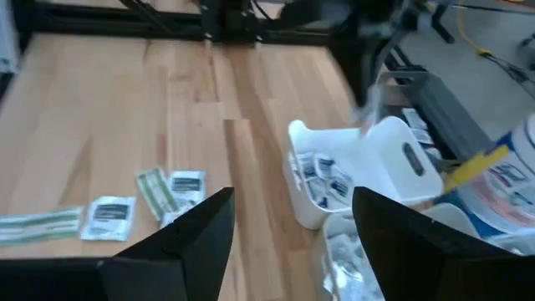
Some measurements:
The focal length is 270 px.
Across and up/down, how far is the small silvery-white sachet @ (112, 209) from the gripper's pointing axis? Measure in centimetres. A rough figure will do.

left by 21 centimeters, down by 13 centimeters

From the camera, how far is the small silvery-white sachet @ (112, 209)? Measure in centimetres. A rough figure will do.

33 centimeters

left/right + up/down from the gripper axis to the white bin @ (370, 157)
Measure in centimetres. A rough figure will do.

right by 16 centimeters, down by 12 centimeters

